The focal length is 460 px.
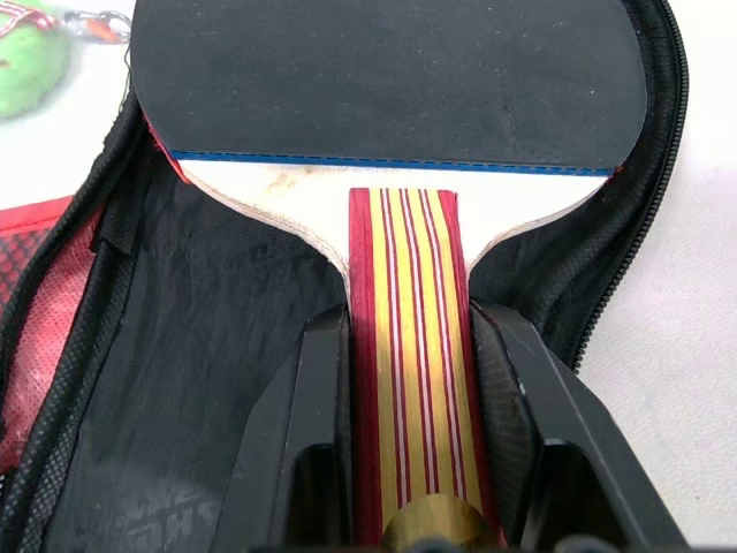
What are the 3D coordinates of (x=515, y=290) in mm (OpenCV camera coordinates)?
(37, 4, 111)

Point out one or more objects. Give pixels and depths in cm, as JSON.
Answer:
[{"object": "striped wooden handle", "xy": [408, 300], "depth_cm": 8.7}, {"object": "table tennis paddle", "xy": [386, 70], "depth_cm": 12.3}]

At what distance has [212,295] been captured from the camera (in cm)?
13.3

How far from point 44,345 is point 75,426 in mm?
28

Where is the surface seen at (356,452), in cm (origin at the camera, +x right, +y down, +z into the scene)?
(-0.1, 2.9, 7.6)

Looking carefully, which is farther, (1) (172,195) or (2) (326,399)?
(1) (172,195)

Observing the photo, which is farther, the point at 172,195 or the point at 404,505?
the point at 172,195

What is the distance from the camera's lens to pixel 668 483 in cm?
10.4

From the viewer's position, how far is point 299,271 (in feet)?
0.386

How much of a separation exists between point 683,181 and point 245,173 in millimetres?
131

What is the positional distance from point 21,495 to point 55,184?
107 millimetres

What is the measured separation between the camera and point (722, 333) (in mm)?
118

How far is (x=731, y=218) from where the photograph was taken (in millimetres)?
132

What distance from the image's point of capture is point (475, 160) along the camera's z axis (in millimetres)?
114

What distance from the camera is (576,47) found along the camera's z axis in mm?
127

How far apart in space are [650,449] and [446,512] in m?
0.067

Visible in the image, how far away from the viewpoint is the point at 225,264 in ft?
0.439

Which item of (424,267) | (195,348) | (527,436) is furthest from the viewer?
(195,348)
